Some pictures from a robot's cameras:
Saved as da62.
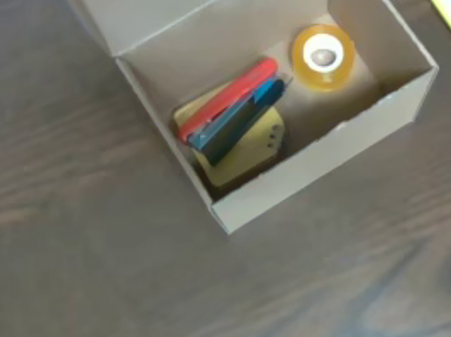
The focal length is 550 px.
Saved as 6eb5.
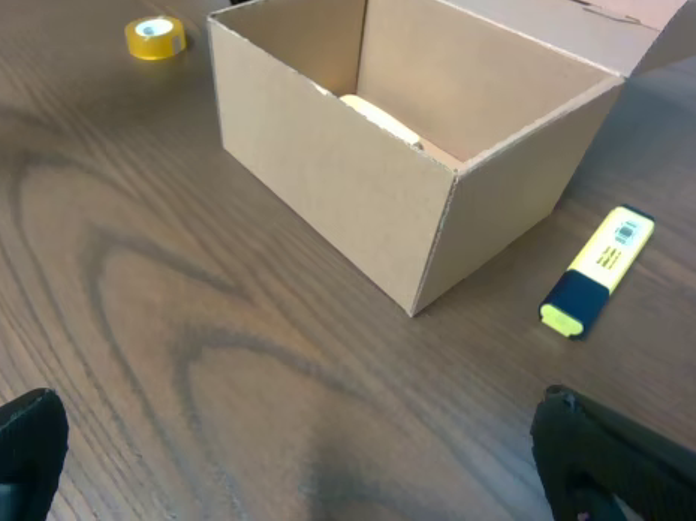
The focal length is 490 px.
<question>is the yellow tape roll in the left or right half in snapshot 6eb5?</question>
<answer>left</answer>
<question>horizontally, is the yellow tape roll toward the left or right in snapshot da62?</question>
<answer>right</answer>
